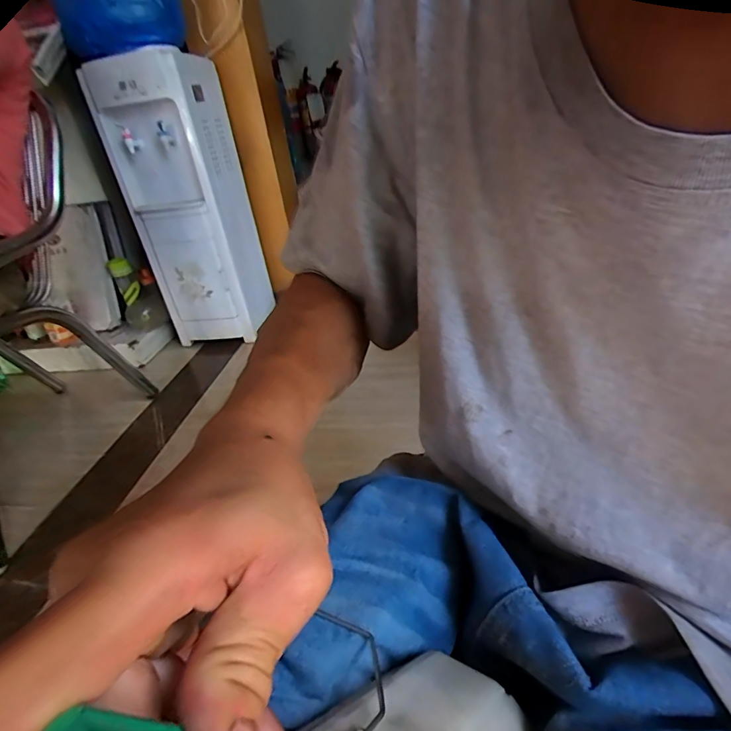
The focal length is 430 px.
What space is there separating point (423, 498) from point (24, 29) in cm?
126.3

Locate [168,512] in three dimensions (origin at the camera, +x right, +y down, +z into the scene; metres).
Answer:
(-0.054, 0.040, 0.117)

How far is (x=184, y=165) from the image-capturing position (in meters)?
1.169

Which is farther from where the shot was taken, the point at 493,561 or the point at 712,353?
the point at 493,561

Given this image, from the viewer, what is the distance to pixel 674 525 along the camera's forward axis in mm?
203

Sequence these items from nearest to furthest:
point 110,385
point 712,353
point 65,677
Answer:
point 65,677 → point 712,353 → point 110,385

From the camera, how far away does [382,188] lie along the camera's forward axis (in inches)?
10.78

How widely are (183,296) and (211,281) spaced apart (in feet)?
0.364

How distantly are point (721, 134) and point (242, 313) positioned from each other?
1.387m

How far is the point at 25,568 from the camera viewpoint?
2.545 ft

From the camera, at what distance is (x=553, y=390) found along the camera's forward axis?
23.0 centimetres

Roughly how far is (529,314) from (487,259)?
1.44 inches

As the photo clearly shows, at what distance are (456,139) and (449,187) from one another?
0.023m

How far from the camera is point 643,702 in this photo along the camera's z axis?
189 millimetres

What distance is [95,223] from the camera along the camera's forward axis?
55.36 inches

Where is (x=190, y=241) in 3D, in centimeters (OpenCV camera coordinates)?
(-52.8, -37.4, 129.3)

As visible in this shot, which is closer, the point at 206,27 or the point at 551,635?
the point at 551,635

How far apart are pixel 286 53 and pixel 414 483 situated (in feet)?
8.586

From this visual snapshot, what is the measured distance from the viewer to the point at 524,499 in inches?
9.42

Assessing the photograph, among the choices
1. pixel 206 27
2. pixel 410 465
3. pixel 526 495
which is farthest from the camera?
pixel 206 27

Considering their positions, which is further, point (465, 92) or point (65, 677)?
point (465, 92)

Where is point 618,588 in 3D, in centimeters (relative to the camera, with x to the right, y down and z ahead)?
(13.1, 11.6, 22.2)

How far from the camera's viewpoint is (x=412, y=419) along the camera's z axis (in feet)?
3.368
